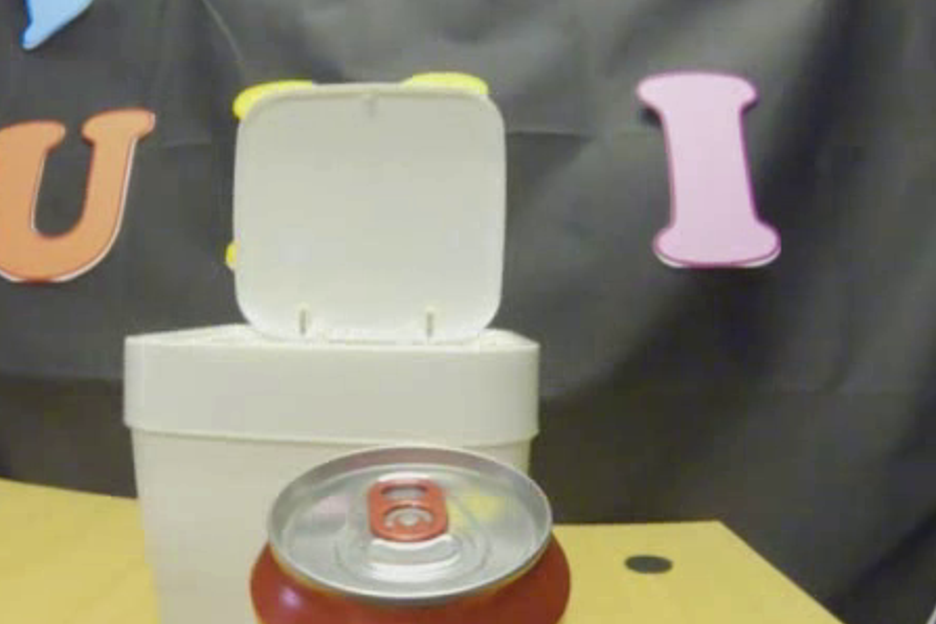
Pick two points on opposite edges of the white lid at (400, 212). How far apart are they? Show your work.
Physical size ≈ 19.6 cm
Edges: (233, 212), (503, 212)
Size in pixels = 503 - 233 = 270 px
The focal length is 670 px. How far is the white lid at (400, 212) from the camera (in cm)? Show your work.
Distance from the camera = focal length * physical size / size in pixels = 670 * 19.6 / 270 = 48.6 cm
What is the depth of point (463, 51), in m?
0.844
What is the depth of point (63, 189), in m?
0.906
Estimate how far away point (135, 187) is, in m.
0.903
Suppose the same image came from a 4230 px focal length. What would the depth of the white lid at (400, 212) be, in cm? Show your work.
Distance from the camera = focal length * physical size / size in pixels = 4230 * 19.6 / 270 = 307.1 cm
